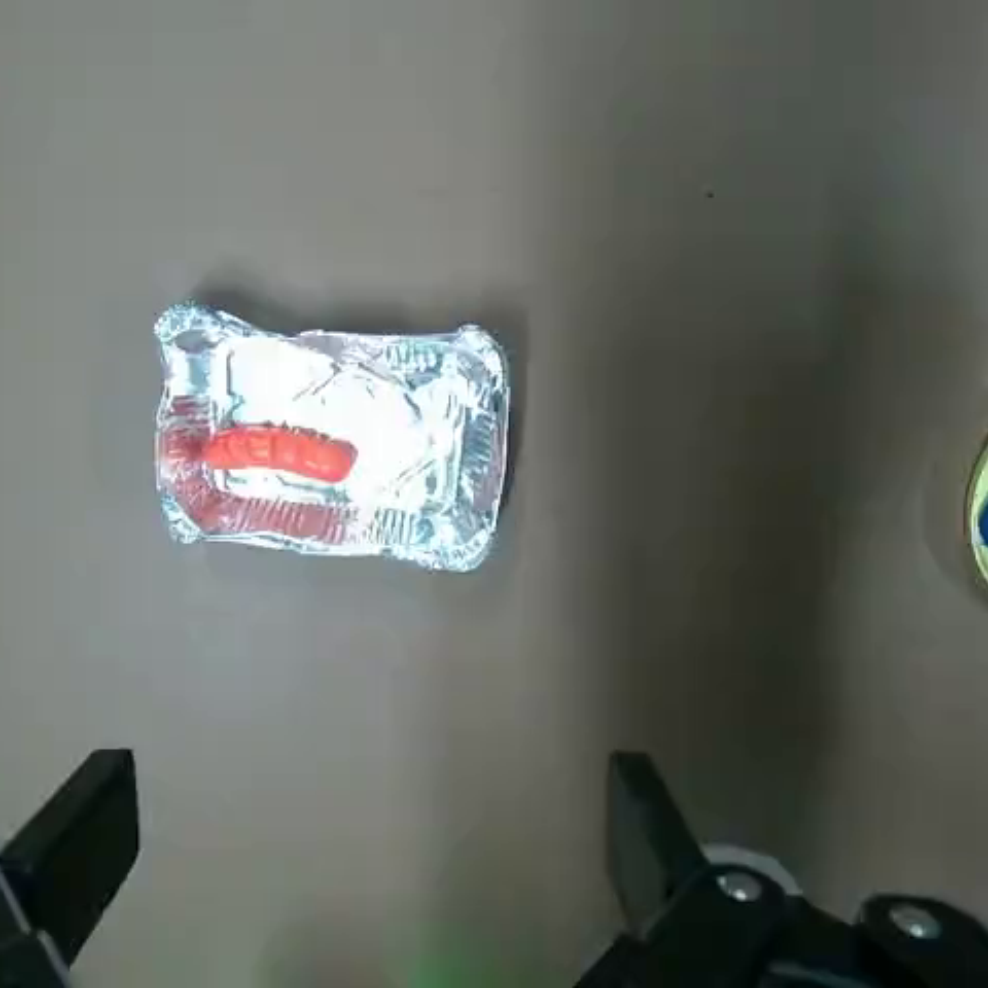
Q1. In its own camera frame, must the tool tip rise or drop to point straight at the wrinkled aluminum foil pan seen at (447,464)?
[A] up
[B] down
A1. [A]

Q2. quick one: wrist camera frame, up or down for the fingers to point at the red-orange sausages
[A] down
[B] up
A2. [B]

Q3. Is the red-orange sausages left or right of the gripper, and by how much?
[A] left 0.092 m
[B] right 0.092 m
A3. [A]

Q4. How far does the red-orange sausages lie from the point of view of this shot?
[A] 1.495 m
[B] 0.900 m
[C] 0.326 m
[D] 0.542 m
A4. [D]

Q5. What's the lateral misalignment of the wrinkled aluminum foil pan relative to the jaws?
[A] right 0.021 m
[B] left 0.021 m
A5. [A]

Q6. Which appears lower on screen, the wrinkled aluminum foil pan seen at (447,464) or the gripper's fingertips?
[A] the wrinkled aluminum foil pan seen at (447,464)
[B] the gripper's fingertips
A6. [B]

